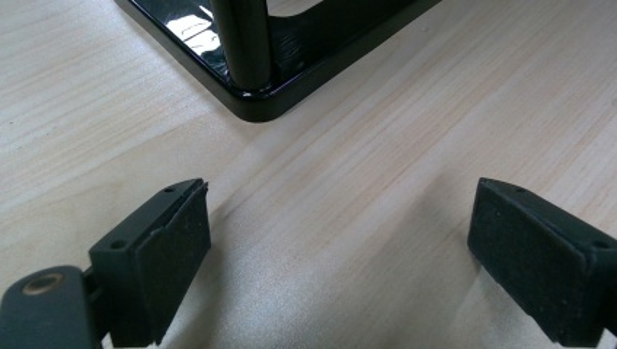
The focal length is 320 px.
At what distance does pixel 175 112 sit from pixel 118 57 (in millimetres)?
43

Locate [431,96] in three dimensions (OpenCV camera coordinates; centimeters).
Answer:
(5.0, -3.2, 12.9)

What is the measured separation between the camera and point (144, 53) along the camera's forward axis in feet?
0.457

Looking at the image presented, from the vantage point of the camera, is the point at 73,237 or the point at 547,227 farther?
the point at 73,237

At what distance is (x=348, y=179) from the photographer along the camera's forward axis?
0.111 m

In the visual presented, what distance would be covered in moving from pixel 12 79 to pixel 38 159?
46 mm

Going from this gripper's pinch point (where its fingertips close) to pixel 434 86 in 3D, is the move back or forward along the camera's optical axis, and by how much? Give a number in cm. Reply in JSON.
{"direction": "forward", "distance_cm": 1.8}

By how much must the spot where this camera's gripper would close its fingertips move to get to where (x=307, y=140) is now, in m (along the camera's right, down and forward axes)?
(-0.010, -0.020, 0.005)

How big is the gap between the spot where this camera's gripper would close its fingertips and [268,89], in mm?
46

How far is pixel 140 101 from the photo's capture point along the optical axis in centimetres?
12.6

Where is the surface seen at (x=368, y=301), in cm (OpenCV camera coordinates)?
(1.8, 3.7, 9.3)

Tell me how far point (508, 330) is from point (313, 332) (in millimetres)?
56

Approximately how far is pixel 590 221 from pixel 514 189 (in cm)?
5.2

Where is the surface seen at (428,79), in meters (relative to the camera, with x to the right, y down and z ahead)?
(0.051, -0.041, 0.134)

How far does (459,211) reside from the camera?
10.6 cm

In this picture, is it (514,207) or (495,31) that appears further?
(495,31)

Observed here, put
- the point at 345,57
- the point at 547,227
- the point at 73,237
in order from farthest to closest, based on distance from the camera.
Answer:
the point at 345,57 > the point at 73,237 > the point at 547,227

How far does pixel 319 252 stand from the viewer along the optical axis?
0.326 feet

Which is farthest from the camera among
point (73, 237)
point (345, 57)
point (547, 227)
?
point (345, 57)

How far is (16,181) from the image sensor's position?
0.359 feet

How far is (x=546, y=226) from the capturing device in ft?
0.210

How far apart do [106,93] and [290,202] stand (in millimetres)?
90

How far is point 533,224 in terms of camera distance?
0.218 ft

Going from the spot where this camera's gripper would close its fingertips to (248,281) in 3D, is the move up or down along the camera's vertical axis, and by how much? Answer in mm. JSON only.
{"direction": "down", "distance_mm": 25}

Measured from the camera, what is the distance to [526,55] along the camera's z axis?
0.141m

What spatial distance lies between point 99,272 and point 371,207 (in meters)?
0.078

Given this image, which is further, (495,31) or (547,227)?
(495,31)
